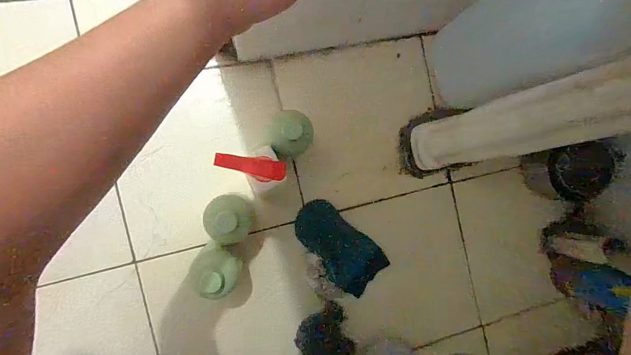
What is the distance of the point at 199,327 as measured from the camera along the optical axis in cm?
56.6

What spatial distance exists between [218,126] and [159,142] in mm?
100

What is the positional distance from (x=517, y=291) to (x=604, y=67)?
1.345 ft

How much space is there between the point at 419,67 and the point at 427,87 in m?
0.041

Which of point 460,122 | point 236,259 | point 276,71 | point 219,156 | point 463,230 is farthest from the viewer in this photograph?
point 463,230

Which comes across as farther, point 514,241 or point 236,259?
point 514,241

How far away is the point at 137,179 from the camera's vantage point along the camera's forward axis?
20.61 inches

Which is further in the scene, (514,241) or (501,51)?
(514,241)

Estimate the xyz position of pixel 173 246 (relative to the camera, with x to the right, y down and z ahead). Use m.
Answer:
(-0.247, 0.121, 0.549)

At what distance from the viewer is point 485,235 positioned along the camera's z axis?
24.26 inches

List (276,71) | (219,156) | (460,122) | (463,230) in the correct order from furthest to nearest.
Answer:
(463,230)
(276,71)
(460,122)
(219,156)

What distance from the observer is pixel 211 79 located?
1.791ft

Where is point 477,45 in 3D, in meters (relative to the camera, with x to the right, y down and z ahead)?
(0.263, -0.213, 0.510)

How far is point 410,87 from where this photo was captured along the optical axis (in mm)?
636

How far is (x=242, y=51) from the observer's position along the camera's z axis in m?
0.544

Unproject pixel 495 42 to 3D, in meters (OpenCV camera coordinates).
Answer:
(0.275, -0.207, 0.482)

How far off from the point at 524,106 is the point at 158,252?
0.617 meters

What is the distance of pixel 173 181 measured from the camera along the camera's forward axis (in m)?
0.547

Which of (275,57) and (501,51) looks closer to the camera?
(501,51)

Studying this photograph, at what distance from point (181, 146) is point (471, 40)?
519 millimetres

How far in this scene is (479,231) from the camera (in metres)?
0.622

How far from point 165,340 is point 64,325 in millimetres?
154

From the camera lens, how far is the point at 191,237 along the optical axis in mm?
558
